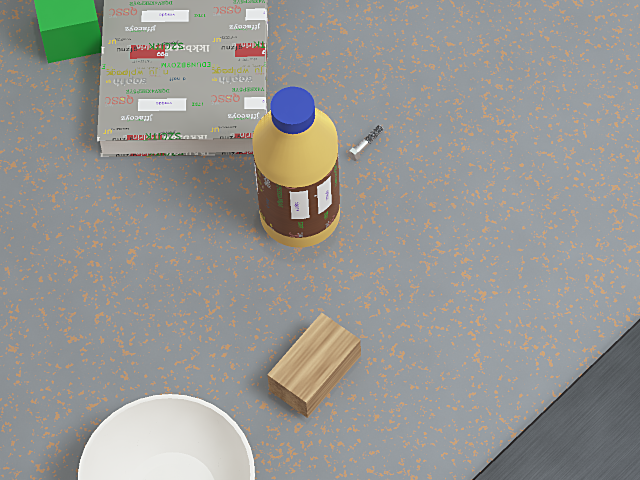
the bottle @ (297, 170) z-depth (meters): 1.5
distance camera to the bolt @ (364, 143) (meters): 1.6
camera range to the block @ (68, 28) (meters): 1.6
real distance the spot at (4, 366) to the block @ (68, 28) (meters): 0.3
